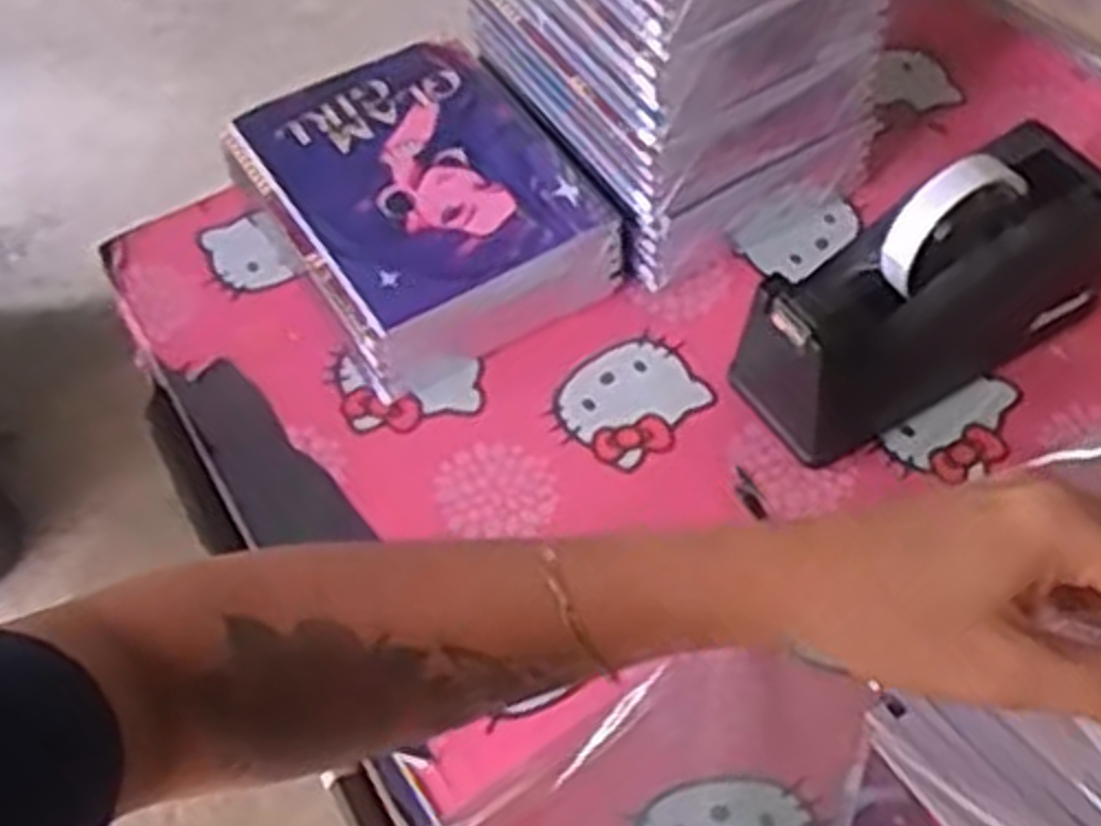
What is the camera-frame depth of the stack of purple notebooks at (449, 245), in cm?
82.1
